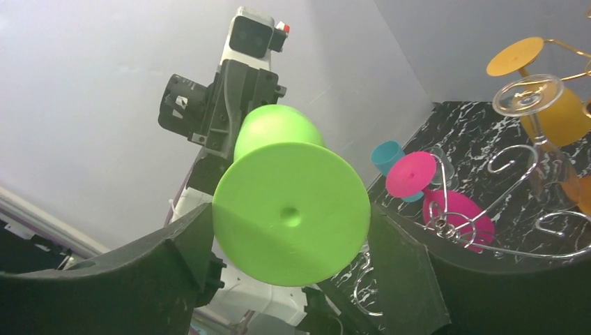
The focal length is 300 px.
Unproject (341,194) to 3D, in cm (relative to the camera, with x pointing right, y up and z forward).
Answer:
(2.0, -1.1, 13.6)

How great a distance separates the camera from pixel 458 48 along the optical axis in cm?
83.7

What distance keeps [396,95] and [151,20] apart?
2.499 ft

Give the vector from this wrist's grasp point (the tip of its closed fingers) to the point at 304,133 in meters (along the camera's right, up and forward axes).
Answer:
(0.009, 0.047, 0.080)

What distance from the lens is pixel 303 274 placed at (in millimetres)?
147

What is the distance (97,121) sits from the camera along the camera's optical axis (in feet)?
2.27

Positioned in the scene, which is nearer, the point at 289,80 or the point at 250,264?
the point at 250,264

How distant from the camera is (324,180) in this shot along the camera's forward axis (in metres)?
0.13

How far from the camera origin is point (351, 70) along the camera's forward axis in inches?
36.95

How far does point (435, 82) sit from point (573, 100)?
586 mm

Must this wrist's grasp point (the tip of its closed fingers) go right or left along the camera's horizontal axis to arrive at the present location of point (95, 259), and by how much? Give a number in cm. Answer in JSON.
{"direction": "left", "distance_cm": 5.2}

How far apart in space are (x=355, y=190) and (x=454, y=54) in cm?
91.3

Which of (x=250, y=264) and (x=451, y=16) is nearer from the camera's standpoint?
(x=250, y=264)

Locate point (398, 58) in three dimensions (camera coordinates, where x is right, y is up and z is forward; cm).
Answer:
(34.2, 37.3, 100.1)

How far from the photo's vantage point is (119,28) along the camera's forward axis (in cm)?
67.3

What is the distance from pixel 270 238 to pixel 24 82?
767 mm

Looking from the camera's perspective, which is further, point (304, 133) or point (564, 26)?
point (564, 26)

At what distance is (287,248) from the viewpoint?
0.470 feet

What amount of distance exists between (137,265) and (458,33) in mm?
950

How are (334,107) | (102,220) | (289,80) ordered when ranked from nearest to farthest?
(102,220)
(289,80)
(334,107)

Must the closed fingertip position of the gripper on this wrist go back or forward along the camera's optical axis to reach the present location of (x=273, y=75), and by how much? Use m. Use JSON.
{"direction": "forward", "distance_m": 0.175}

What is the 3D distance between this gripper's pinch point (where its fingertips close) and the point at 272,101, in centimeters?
22.4

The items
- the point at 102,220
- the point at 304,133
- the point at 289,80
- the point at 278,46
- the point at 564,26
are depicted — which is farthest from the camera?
the point at 289,80

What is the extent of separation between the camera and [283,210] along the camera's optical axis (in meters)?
0.14

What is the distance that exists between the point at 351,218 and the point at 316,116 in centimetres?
80.7

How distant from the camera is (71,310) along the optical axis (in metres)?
0.05

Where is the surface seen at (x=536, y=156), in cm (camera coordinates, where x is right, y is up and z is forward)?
(33.3, 1.9, 41.4)
